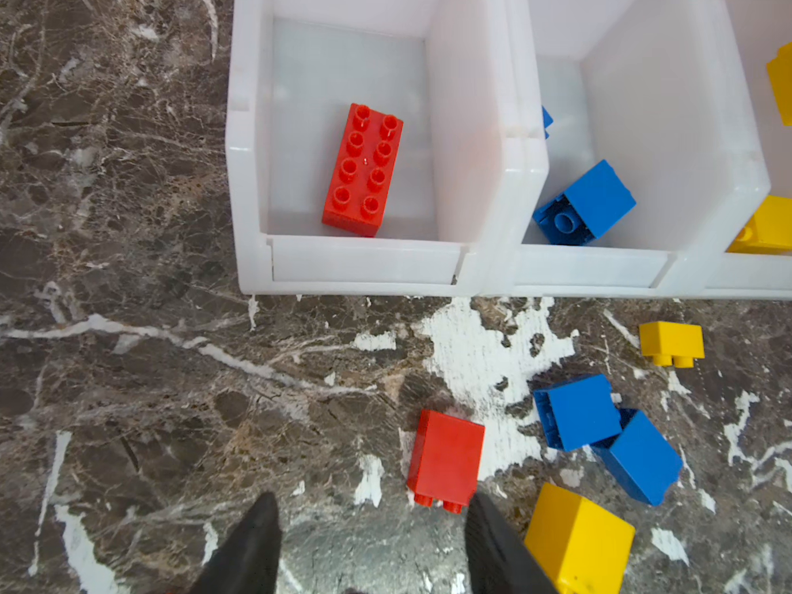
Prompt: Using pixel coordinates with the origin at the top-left corner, does the red lego seen at (359, 177) have a larger x value than the blue brick seen at (578, 415)?
Response: no

Prompt: To make the blue brick seen at (578, 415) bump the red lego seen at (359, 177) by a sideways shove, should the shove go leftward or rightward, as the camera sees it?
Response: leftward

Prompt: Does a band rising from the image's bottom edge touch the red lego seen at (359, 177) before it touches the blue brick seen at (578, 415)?
Response: no

